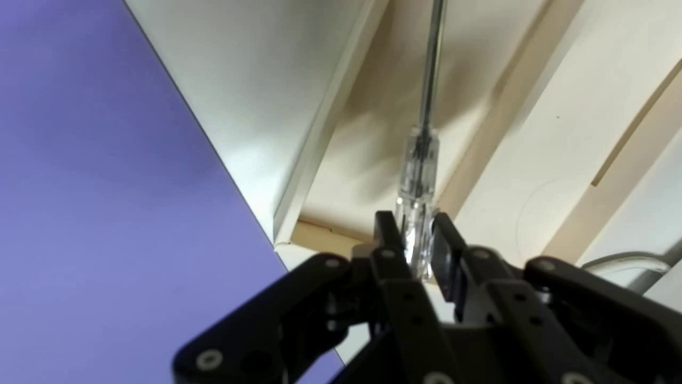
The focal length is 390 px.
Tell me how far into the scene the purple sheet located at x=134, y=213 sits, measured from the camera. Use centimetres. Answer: 19.8
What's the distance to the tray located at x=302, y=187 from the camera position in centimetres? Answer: 18.6
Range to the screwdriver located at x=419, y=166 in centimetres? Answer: 16.0
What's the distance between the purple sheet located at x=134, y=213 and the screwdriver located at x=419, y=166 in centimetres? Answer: 14.4
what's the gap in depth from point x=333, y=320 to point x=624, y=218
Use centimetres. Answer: 14.1
